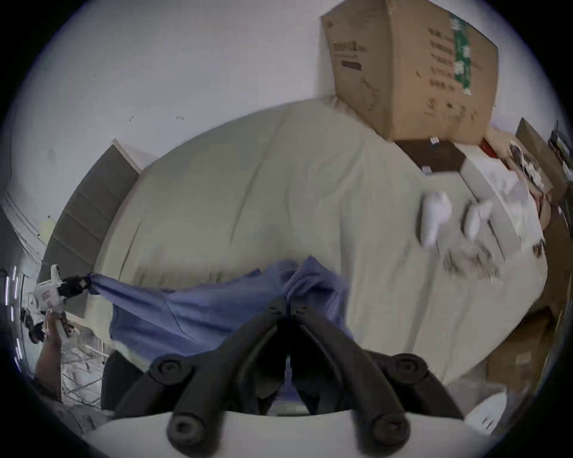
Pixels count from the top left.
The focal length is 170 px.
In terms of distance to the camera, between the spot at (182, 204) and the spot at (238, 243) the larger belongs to the spot at (182, 204).
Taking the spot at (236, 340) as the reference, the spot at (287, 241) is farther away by 9.7 in.
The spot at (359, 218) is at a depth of 11.7 in.
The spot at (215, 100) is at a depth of 28.6 in.
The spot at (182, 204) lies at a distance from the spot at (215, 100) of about 27.8 in.
